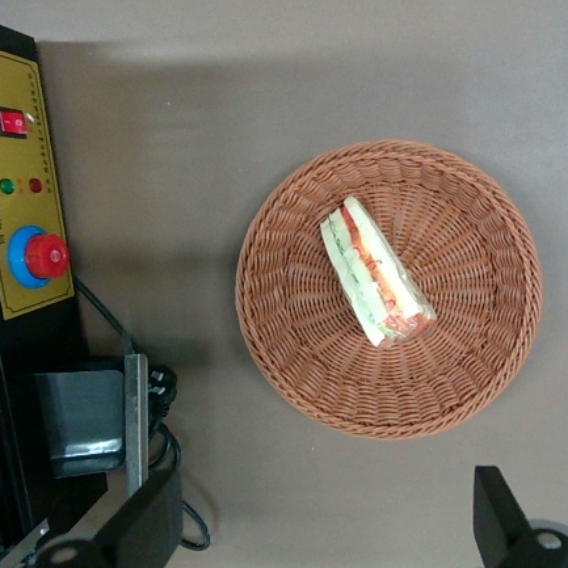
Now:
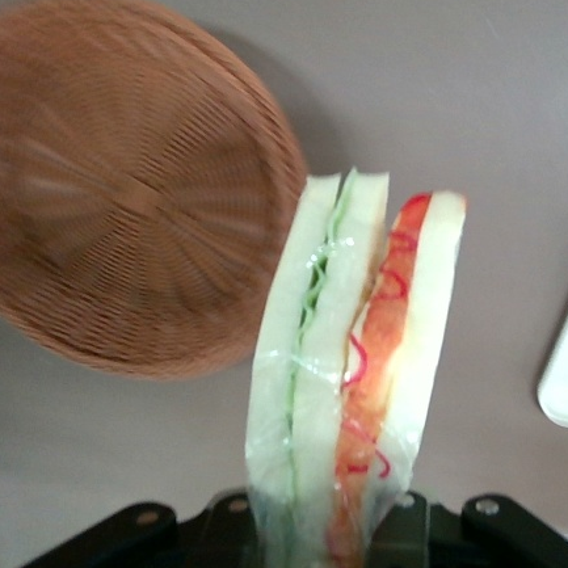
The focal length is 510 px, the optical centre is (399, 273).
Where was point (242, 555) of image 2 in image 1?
on the gripper
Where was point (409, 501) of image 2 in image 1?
on the gripper
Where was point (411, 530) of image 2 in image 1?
on the gripper
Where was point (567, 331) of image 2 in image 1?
out of view
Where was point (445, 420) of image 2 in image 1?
out of view
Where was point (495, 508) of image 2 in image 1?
on the gripper
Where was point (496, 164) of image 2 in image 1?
out of view
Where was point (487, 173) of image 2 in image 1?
out of view
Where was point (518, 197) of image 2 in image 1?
out of view
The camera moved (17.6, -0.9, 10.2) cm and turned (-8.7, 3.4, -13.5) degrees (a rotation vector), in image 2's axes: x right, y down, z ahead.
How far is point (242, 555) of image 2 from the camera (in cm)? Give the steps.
Match in image 1: it moves with the camera, so can't triangulate
Estimated depth ≈ 9.3 cm
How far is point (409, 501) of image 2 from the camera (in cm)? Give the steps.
Match in image 1: it moves with the camera, so can't triangulate
Estimated depth ≈ 11.3 cm
